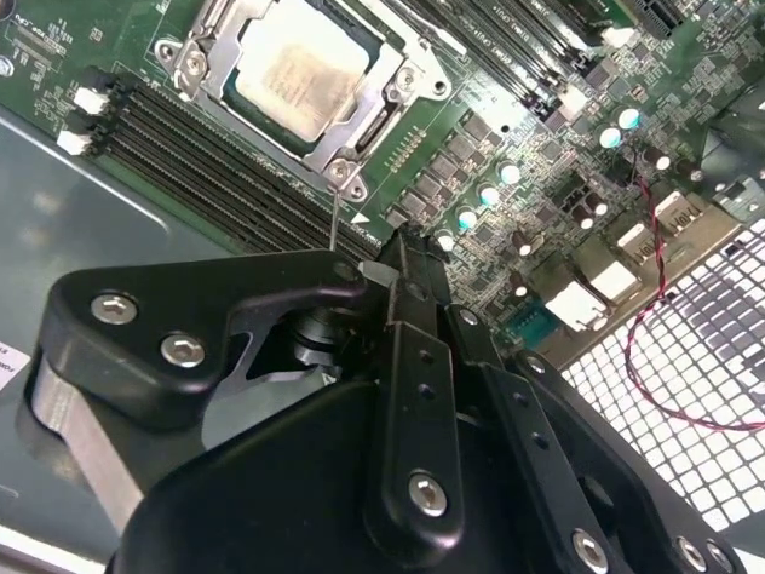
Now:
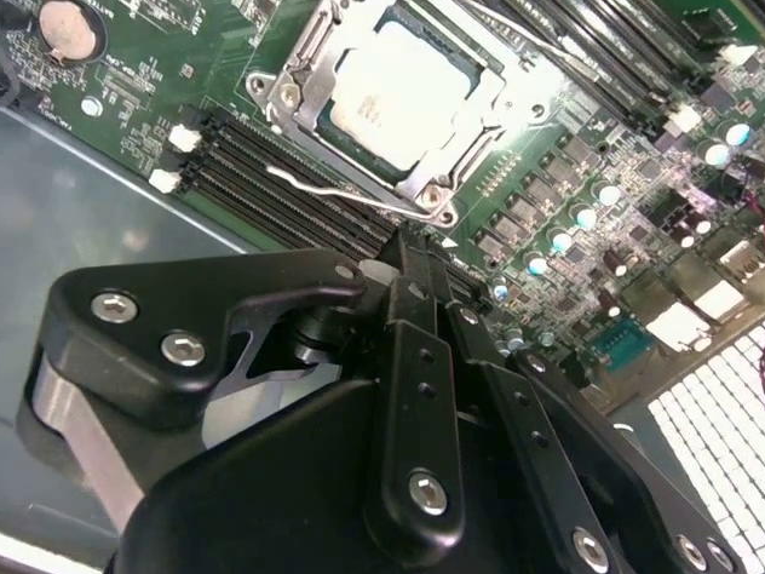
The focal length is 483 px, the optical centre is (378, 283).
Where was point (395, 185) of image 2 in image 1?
[302, 157]
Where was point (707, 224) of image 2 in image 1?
[604, 207]
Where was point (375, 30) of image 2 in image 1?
[275, 1]
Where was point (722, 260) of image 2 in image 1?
[620, 244]
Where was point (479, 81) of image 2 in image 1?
[379, 56]
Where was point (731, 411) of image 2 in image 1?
[614, 386]
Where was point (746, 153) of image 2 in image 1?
[642, 138]
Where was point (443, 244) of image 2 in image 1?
[355, 219]
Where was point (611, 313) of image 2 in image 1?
[518, 292]
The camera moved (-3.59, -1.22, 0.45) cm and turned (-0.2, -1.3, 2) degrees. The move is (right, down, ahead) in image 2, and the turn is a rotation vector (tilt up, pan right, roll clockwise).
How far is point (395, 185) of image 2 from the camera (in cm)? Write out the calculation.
In image 1: (302, 157)
Lens distortion: small
With the camera's turn undone = (302, 157) rotated by (0.2, 1.3, -2) degrees = (309, 158)
Shift in x = 309 - 395 = -86 px
Pixels from centre = 309 - 378 = -69 px
Depth = (focal length * move right - pixels from centre * move ahead) / shift = (483 * (-3.59) - (-69) * 0.45) / (-86) = (-1733.97 - (-31.05)) / (-86) = -1702.92 / (-86) = 19.8 cm
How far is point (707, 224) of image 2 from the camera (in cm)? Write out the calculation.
In image 1: (604, 207)
Lens distortion: small
With the camera's turn undone = (604, 207) rotated by (0.2, 1.3, -2) degrees = (615, 196)
Shift in x = 615 - 707 = -92 px
Pixels from centre = 615 - 378 = 237 px
Depth = (focal length * move right - pixels from centre * move ahead) / shift = (483 * (-3.59) - 237 * 0.45) / (-92) = (-1733.97 - 106.65) / (-92) = -1840.62 / (-92) = 20.0 cm
